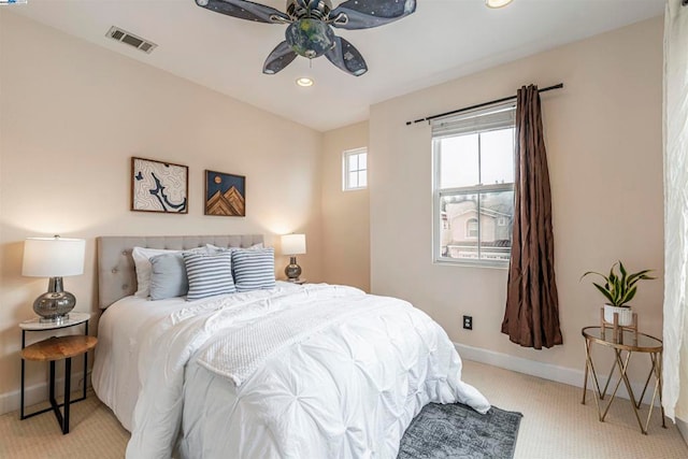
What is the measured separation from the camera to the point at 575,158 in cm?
246

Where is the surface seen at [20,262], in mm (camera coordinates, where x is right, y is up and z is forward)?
(-2288, -236, 2186)

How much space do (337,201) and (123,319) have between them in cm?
292

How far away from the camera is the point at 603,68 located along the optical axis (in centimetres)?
236

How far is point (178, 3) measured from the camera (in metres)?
2.05

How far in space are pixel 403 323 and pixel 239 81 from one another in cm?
276

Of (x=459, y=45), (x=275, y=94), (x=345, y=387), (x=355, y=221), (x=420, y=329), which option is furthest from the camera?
(x=355, y=221)

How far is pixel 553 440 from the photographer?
1817 millimetres

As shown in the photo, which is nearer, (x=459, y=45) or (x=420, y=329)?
(x=420, y=329)

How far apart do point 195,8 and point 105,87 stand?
1.12m

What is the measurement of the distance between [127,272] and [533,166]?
3476 mm

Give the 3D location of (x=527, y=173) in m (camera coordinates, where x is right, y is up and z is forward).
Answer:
(1.52, 0.46, 2.56)

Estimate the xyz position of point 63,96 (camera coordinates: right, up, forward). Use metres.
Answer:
(-2.14, 1.02, 2.36)

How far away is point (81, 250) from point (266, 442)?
6.44 feet

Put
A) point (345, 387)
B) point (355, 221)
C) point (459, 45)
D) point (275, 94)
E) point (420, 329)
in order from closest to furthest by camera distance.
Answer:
point (345, 387), point (420, 329), point (459, 45), point (275, 94), point (355, 221)

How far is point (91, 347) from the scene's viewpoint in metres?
2.01

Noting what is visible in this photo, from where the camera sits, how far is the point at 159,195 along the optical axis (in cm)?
287

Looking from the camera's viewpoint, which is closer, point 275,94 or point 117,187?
point 117,187

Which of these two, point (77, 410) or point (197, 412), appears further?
point (77, 410)

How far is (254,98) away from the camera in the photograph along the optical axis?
3480mm

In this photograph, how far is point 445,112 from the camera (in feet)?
10.2

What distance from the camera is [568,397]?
7.52ft

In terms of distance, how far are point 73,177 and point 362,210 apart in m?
2.94
